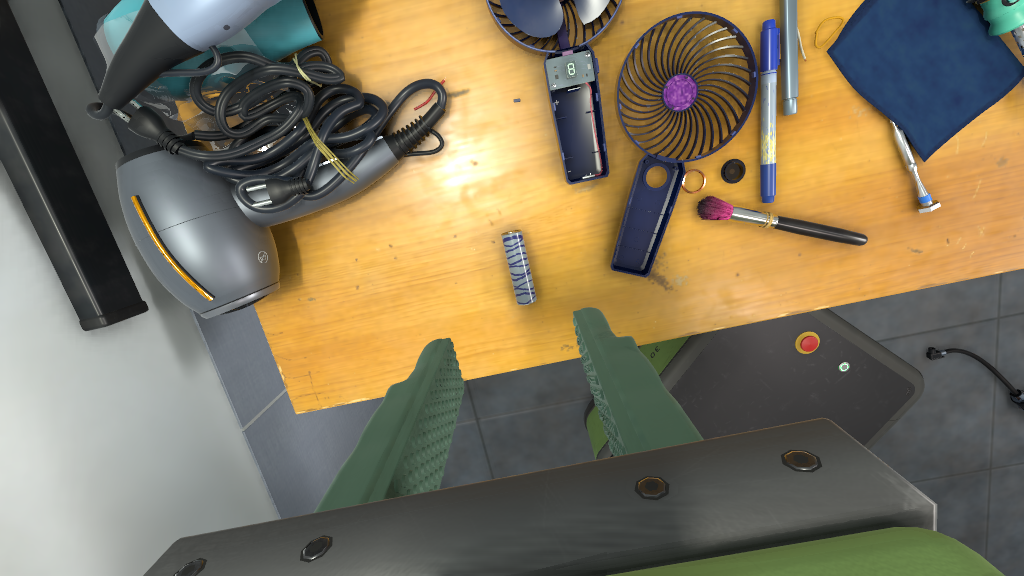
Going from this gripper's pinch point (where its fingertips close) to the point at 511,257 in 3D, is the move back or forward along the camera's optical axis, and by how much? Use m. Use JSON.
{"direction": "forward", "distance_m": 0.196}

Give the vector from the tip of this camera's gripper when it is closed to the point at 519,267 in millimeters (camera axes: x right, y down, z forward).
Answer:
(4, -44, 197)

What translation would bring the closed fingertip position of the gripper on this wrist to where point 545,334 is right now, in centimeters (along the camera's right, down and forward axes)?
(2.9, 1.8, 23.1)

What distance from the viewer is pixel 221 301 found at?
13.09 inches

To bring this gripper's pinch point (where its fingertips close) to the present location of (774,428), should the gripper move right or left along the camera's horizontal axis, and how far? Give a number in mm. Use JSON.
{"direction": "right", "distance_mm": 39}

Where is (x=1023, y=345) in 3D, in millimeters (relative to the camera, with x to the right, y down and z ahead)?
(1350, 152, 1168)

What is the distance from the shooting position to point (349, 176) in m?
0.345

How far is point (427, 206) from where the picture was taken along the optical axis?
1.268ft

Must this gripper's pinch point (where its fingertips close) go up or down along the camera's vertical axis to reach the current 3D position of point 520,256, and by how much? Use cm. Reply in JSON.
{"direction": "up", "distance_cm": 5.3}

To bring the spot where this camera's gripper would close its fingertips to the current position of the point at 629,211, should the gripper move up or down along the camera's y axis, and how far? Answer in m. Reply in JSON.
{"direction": "up", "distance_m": 0.092}

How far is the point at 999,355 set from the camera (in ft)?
3.859

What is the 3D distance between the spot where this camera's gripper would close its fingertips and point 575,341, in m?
0.241

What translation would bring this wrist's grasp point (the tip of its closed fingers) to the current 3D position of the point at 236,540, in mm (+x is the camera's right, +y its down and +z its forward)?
(-47, 15, -112)

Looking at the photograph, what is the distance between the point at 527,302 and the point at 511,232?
6.3cm

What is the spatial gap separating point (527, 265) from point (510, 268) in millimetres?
15

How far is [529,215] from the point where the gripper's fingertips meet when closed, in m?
0.223

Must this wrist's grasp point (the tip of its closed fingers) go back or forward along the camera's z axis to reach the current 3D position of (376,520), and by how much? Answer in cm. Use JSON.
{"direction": "back", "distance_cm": 11.5}

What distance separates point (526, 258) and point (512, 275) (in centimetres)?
1.9

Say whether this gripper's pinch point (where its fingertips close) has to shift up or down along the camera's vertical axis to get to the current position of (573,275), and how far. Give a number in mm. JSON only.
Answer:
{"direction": "up", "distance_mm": 37}

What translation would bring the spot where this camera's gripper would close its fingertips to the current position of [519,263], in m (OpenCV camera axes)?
(0.004, -0.047, 0.196)
